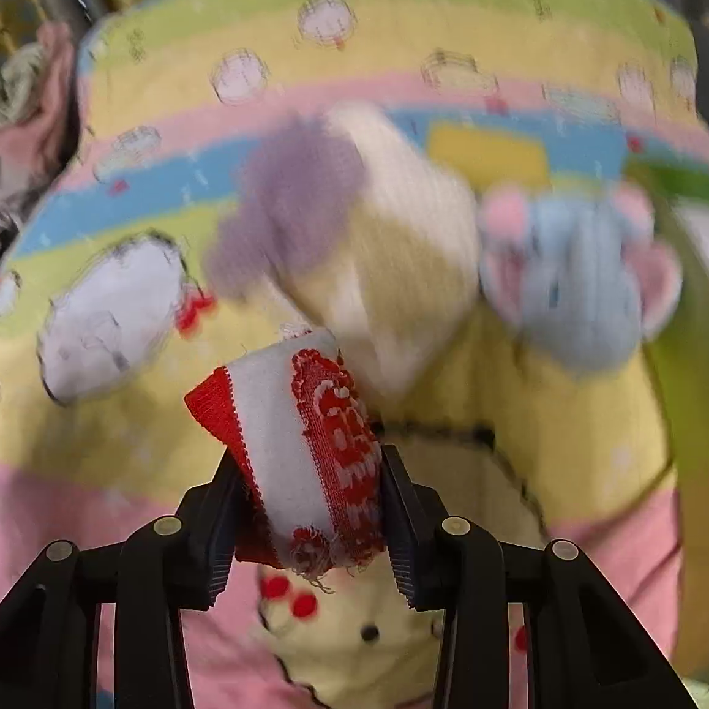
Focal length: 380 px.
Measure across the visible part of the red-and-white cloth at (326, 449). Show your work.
Real span ≈ 3.9 cm
Edges: (242, 477), (374, 434)
Span in pixels = √((374 - 242)² + (477 - 434)²) = 139 px
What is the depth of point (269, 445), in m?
0.10
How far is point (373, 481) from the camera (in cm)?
9.9
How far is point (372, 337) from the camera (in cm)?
14.8
